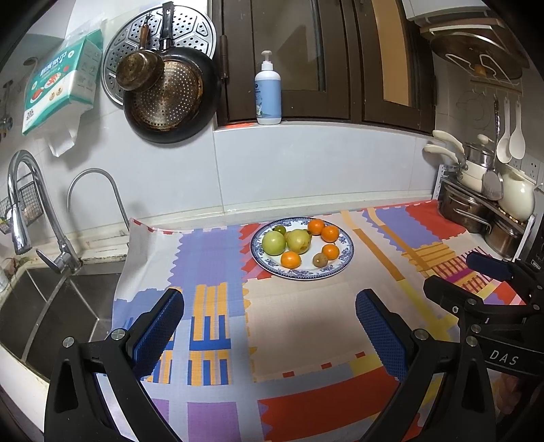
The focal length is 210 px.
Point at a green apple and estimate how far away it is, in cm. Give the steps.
Position in the image: (274, 242)
Opposite edges: (272, 255), (274, 230)
Apparent size = √((274 − 272)² + (255 − 230)²) = 25 px
True size ≈ 5.0 cm
Depth = focal length × true size ÷ apparent size = 210 × 5.0 ÷ 25 = 42.0 cm
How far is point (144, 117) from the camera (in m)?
0.33
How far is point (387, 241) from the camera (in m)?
0.45
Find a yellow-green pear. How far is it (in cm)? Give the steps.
Position in the image: (298, 240)
Opposite edges: (286, 241), (310, 241)
Apparent size = 310 − 286 = 24 px
True size ≈ 4.9 cm
Depth = focal length × true size ÷ apparent size = 210 × 4.9 ÷ 24 = 42.9 cm
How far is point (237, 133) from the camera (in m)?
0.43
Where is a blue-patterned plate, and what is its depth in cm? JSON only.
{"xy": [343, 262], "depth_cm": 38.1}
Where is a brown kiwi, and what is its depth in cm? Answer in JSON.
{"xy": [320, 259], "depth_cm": 37.8}
